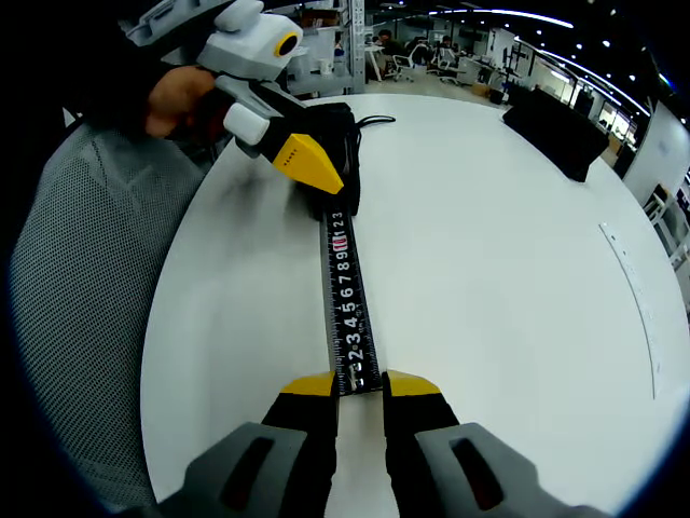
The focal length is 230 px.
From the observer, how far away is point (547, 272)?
0.157 m

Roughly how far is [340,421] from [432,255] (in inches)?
5.28

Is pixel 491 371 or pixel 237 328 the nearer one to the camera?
pixel 491 371

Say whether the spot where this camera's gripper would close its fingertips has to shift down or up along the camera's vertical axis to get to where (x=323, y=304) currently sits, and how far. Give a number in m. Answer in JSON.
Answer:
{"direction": "up", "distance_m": 0.035}

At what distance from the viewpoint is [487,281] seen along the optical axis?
15.6 centimetres

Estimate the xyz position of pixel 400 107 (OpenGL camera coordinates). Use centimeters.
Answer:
(9.1, 30.7, -36.2)

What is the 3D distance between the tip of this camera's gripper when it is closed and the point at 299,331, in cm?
4.6

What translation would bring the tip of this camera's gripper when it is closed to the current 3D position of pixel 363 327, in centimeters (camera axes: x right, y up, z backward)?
(0.2, 2.6, -0.1)

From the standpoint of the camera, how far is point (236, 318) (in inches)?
5.75

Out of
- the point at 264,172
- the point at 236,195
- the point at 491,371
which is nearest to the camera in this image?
the point at 491,371

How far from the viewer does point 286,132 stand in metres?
0.124

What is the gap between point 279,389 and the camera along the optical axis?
120mm

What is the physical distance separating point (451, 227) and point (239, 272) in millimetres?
182

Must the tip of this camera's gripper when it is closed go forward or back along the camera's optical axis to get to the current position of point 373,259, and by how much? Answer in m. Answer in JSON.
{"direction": "forward", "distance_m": 0.044}

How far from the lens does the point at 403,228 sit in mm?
186

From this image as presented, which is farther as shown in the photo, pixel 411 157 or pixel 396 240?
pixel 411 157

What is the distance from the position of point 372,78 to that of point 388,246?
14.200 feet

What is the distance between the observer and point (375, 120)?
0.309 meters

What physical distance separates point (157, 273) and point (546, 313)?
383 millimetres

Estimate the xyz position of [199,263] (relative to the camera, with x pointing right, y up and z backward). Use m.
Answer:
(-0.140, 0.001, -0.174)

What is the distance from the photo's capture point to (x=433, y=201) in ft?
0.672

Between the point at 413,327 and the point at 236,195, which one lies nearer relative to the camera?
the point at 413,327

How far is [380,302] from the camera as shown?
0.151m

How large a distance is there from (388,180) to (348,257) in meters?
0.115

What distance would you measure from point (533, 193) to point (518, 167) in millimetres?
62

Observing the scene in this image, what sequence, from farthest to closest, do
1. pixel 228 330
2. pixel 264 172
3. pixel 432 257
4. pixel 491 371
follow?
1. pixel 264 172
2. pixel 432 257
3. pixel 228 330
4. pixel 491 371

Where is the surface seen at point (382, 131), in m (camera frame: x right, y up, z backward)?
(0.042, 0.197, -0.294)
